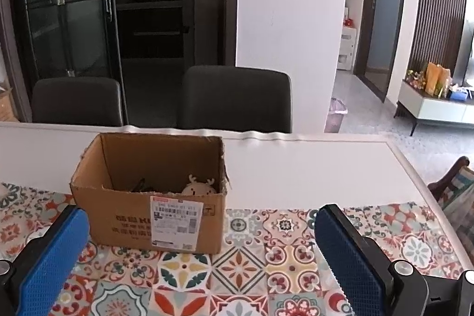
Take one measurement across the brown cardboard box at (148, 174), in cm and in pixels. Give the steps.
Real size: about 20.5 cm
Opposite edges: (144, 248), (151, 134)
Size in the image = sqrt((151 - 144)^2 + (248 - 134)^2) = 114 px
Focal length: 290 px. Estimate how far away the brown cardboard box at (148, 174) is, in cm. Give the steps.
Distance from the camera = focal length * real size / size in the image = 290 * 20.5 / 114 = 52.1 cm
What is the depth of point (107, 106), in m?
0.88
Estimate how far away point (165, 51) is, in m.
3.50
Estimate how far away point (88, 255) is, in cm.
45.2
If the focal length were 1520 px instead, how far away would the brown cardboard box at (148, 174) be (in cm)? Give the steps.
Distance from the camera = focal length * real size / size in the image = 1520 * 20.5 / 114 = 273.3 cm
